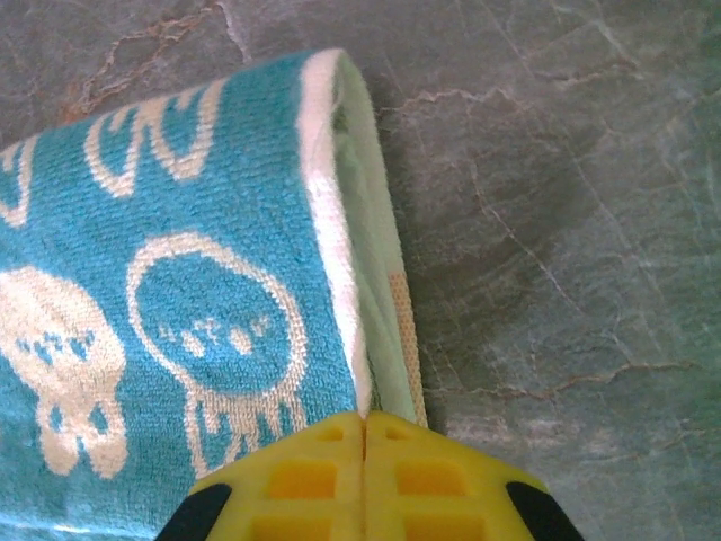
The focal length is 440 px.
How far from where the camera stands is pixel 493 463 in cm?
6.8

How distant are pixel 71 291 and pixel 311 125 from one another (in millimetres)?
84

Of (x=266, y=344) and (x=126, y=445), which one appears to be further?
(x=126, y=445)

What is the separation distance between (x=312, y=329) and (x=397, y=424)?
2.7 centimetres

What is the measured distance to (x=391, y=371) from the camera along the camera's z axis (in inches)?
3.73

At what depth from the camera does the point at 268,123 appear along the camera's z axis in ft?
0.282

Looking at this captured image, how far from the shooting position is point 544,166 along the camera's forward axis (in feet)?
0.307

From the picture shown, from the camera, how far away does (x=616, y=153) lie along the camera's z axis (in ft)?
0.292

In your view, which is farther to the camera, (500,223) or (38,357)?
(38,357)

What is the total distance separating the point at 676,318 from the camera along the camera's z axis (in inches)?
3.60

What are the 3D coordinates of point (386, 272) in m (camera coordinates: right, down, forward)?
(0.005, 0.001, 0.097)

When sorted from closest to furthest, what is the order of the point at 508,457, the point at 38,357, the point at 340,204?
the point at 340,204, the point at 508,457, the point at 38,357

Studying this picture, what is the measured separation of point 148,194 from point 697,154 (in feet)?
0.375

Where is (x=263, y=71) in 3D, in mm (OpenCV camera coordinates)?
(-21, -40, 90)

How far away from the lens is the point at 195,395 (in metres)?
0.115

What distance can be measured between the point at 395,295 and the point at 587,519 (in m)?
0.072

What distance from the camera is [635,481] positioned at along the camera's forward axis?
0.329 ft

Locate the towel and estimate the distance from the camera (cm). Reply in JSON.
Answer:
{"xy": [169, 282], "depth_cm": 10.5}

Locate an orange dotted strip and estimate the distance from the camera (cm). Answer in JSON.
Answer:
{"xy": [401, 315], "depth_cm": 10.1}
